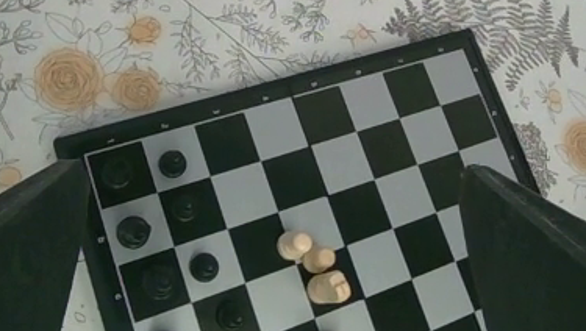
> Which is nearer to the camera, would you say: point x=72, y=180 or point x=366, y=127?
point x=72, y=180
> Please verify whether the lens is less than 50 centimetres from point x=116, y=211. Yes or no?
yes
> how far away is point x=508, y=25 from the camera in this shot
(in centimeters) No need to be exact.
49
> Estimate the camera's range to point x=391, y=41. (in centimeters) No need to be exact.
46
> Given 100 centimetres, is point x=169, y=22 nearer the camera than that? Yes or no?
yes
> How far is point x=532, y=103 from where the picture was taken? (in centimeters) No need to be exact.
48
